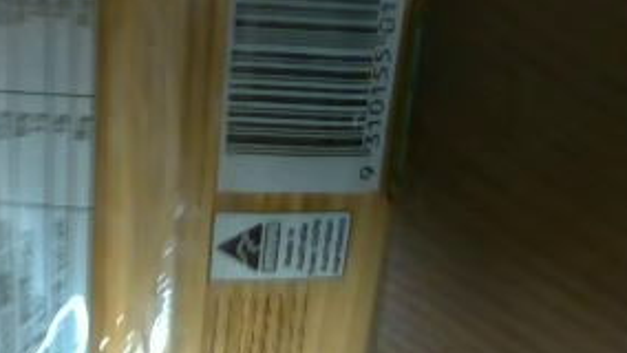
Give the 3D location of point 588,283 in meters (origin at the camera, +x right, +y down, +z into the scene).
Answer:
(0.053, 0.021, 0.152)

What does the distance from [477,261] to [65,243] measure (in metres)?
0.08

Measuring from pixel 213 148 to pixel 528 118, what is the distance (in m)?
0.07

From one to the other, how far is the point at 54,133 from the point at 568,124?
0.09 metres

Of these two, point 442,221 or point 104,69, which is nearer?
point 104,69

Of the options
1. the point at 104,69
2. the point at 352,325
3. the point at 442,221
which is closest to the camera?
the point at 104,69

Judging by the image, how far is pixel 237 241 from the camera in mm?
110

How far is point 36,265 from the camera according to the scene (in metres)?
0.10

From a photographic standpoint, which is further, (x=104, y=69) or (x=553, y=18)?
(x=553, y=18)

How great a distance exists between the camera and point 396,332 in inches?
5.95

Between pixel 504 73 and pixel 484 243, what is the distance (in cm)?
3.3

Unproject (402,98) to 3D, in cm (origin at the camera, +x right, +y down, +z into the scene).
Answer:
(1.3, -1.2, 11.9)

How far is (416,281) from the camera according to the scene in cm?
14.9

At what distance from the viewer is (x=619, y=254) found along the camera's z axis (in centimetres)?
15.1

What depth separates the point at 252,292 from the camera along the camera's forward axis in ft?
0.37

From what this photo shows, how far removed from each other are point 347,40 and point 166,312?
0.05 meters

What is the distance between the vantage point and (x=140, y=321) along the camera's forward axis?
0.11 m

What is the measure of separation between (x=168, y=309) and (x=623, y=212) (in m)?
0.09

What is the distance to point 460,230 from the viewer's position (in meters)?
0.15

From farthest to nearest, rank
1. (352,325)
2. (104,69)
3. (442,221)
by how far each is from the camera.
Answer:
(442,221) > (352,325) > (104,69)

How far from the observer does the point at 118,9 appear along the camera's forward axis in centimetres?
10.0

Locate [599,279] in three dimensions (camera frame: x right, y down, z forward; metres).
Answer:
(0.055, 0.020, 0.152)

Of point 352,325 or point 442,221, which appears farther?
point 442,221
